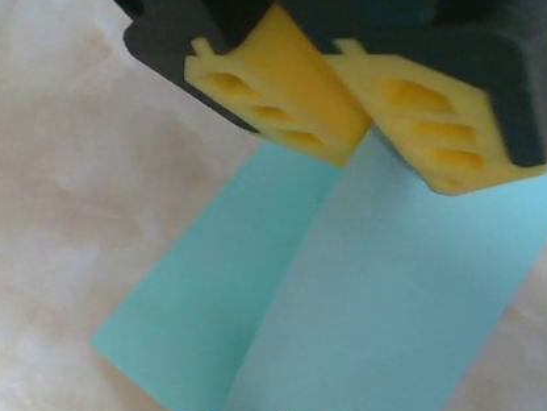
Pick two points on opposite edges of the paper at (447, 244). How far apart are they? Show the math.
True size ≈ 7.0 cm
Opposite edges: (341, 178), (515, 287)
Apparent size = sqrt((515 - 341)^2 + (287 - 178)^2) = 205 px
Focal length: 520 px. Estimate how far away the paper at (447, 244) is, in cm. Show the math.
Depth = focal length * true size / apparent size = 520 * 7.0 / 205 = 17.8 cm
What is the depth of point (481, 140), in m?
0.076
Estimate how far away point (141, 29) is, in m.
0.087
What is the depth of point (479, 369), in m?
0.165
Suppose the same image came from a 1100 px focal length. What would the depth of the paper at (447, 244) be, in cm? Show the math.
Depth = focal length * true size / apparent size = 1100 * 7.0 / 205 = 37.6 cm
